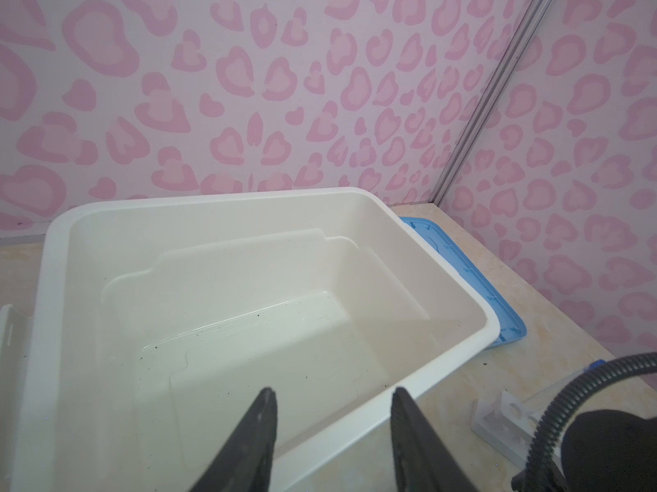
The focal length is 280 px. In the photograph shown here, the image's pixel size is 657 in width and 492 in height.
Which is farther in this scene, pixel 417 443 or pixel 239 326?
pixel 239 326

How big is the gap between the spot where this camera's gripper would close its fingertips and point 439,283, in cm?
23.7

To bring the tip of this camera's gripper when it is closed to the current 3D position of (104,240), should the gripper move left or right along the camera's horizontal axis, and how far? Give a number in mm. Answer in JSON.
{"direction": "left", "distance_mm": 191}

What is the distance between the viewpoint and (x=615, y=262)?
1.874 ft

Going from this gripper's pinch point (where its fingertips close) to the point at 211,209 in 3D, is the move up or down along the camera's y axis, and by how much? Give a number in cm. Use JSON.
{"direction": "up", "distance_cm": 8.5}

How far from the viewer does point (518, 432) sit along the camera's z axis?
0.318 m

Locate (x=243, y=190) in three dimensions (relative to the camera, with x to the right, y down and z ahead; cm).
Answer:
(-16.8, -10.3, 54.4)

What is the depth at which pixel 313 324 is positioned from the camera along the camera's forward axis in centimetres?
40.4

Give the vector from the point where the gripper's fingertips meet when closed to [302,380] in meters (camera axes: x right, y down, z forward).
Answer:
(-0.033, 0.105, 0.246)

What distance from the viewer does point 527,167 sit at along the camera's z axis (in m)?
0.681

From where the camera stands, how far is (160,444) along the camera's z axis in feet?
0.862

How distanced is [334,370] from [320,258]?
0.476 ft

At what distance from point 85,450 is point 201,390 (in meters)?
0.169

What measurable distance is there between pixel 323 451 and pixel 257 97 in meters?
0.470

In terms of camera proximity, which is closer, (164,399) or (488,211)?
(164,399)

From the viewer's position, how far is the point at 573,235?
62.4 cm

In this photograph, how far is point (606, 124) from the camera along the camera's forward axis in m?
0.557

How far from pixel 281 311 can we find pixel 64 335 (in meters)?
0.269

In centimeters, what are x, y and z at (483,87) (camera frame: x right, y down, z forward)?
(39.8, -38.0, 70.0)

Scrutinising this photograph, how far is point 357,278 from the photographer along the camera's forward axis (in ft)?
1.326

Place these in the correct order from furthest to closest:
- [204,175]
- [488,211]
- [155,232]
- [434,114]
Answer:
[488,211], [434,114], [204,175], [155,232]

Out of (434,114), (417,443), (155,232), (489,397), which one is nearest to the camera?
(417,443)

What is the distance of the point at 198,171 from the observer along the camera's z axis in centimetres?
48.1

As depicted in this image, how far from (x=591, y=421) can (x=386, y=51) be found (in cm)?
57.0

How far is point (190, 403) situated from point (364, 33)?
0.578 meters

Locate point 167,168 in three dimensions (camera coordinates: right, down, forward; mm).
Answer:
(-264, -120, 453)

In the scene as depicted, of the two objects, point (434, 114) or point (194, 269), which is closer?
point (194, 269)
